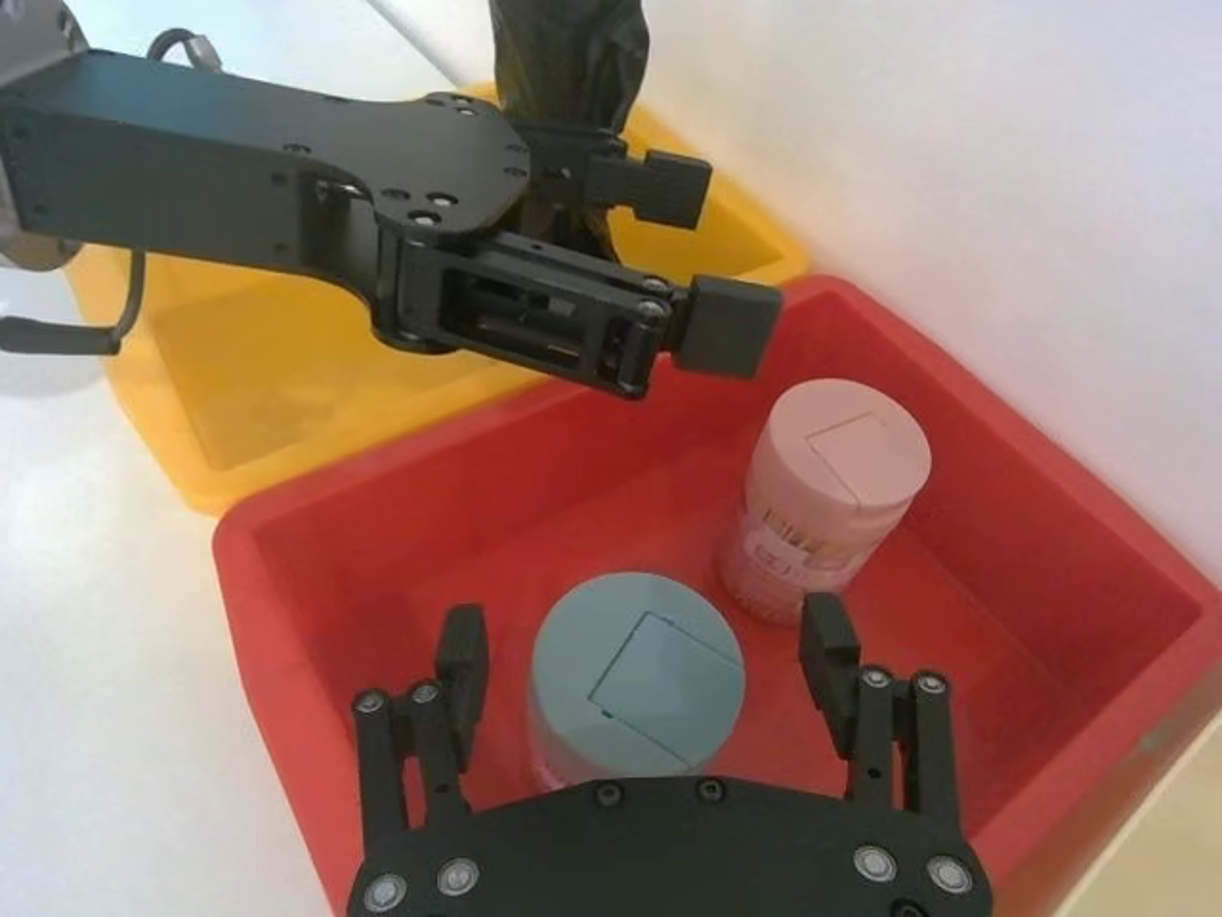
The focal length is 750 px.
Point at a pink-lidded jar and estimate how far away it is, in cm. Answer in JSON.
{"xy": [831, 469], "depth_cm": 21.7}
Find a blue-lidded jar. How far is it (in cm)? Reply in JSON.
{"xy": [634, 667], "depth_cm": 17.0}
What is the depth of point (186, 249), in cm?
14.9
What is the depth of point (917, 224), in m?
0.276
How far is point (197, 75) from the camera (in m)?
0.158
